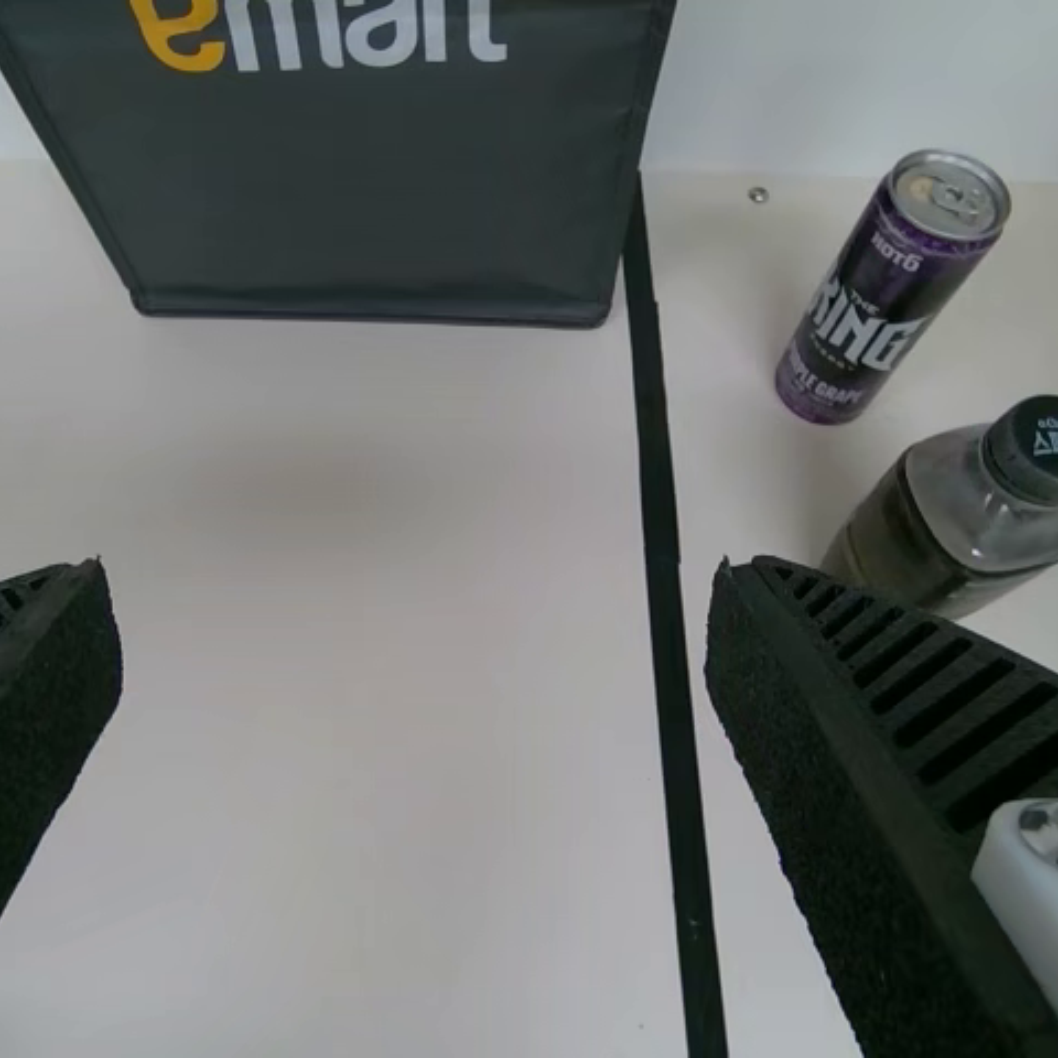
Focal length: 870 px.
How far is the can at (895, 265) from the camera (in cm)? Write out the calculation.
Physical span ≈ 15.4 cm
Endpoints: (789, 406), (976, 161)
Span in the image = √((976 - 789)² + (406 - 161)²) = 308 px
Distance = focal length · physical span / span in the image = 870 · 15.4 / 308 = 43.5 cm
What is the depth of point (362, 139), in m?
0.403
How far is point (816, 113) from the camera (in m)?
0.553
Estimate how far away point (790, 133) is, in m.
0.567
